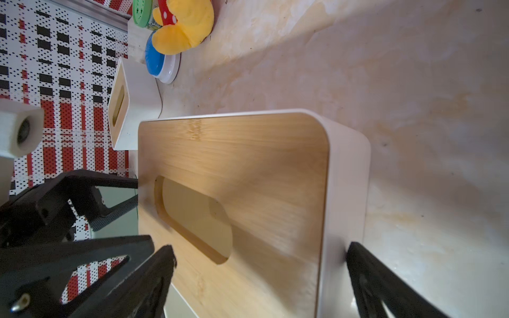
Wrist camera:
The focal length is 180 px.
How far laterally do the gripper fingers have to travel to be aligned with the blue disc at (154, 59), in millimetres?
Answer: That's 191 mm to the left.
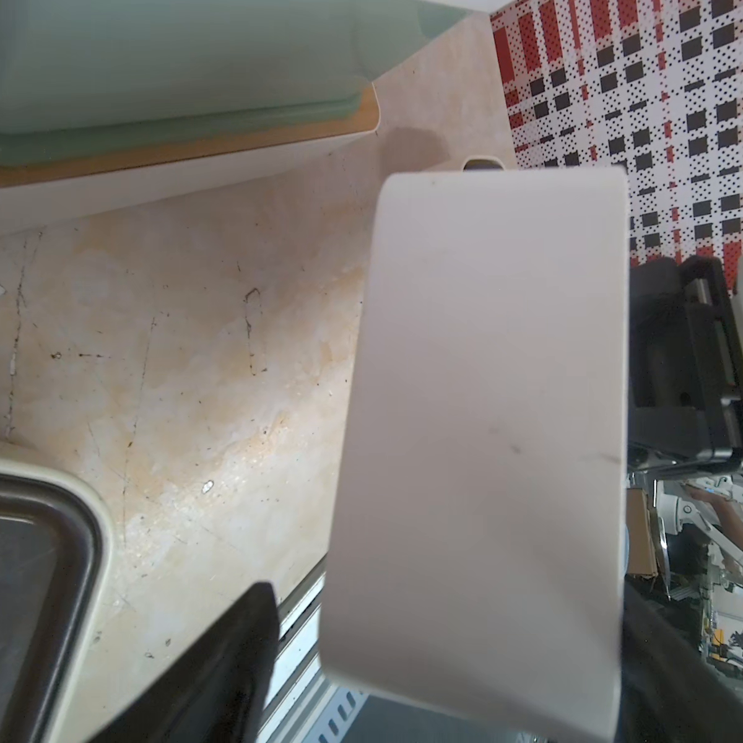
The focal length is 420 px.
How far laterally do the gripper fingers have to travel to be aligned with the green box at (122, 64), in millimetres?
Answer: That's 85 mm to the left.
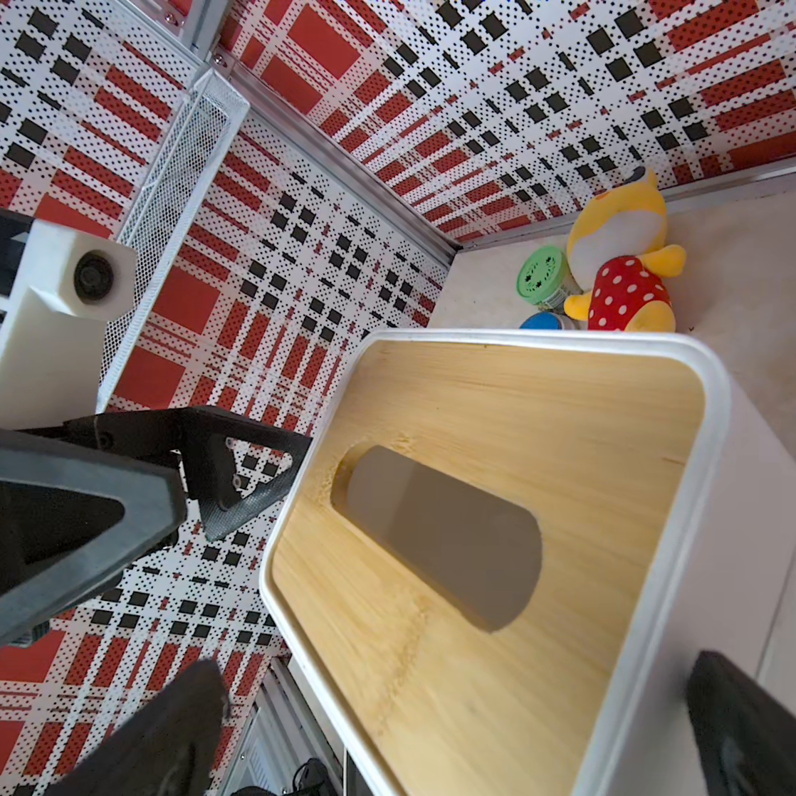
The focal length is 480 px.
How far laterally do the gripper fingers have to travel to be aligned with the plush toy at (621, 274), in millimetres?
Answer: That's 167 mm to the right.
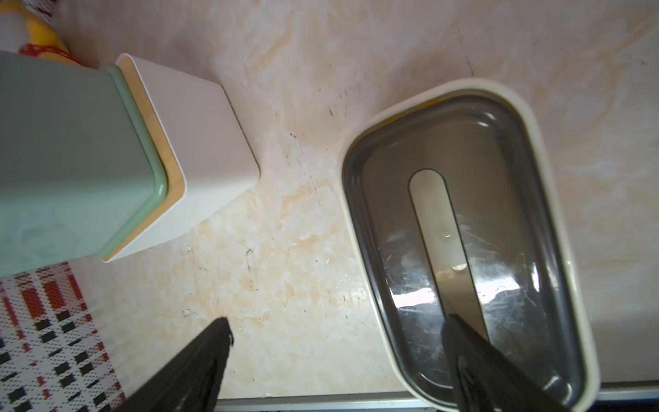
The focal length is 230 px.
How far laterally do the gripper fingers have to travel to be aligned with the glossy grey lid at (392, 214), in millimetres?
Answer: That's 41 mm to the right.
